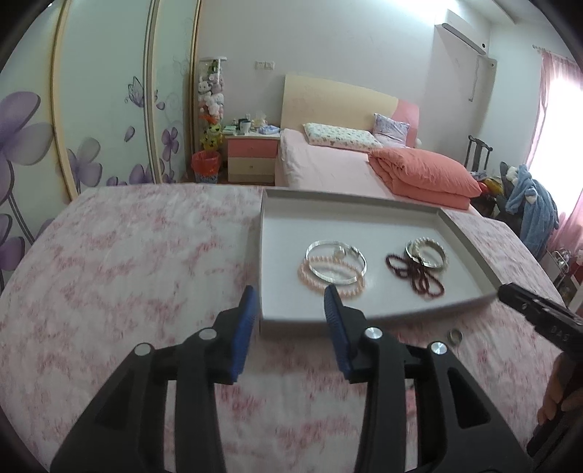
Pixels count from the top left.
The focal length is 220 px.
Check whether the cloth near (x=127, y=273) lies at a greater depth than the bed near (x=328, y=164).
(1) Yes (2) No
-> 2
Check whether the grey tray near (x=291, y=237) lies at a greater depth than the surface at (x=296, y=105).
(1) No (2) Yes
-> 1
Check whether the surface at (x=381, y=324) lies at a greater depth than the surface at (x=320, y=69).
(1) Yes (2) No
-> 2
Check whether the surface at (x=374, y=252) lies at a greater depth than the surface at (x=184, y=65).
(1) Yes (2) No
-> 2
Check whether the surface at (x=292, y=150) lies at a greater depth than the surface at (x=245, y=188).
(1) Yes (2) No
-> 1
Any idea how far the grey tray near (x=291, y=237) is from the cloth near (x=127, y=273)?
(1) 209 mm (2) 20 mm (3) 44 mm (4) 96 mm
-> 1
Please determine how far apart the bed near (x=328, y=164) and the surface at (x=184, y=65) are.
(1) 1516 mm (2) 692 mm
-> 1
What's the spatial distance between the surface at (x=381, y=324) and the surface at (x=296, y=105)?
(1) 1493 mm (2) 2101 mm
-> 2
